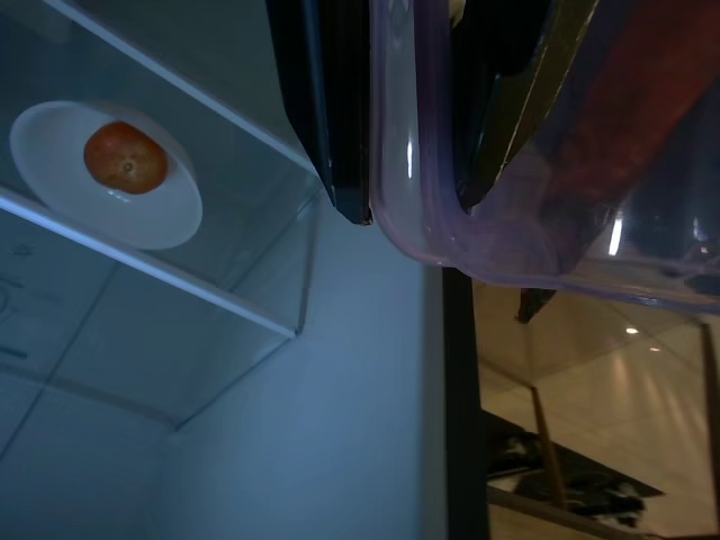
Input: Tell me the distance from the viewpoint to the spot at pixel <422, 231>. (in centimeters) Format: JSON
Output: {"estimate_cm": 9}
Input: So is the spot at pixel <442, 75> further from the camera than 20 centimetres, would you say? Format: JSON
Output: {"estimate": false}
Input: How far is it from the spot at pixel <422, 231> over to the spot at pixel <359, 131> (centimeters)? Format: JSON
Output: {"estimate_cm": 3}
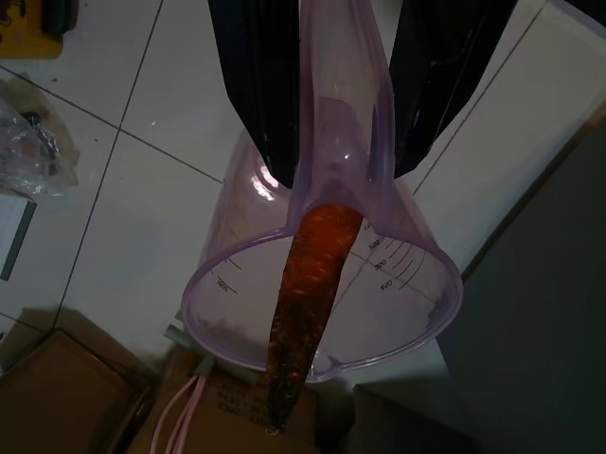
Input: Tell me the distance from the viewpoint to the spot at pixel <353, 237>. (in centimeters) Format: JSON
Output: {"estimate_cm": 9}
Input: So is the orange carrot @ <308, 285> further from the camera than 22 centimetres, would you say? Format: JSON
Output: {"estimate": false}
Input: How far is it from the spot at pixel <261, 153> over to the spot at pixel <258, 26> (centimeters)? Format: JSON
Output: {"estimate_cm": 3}
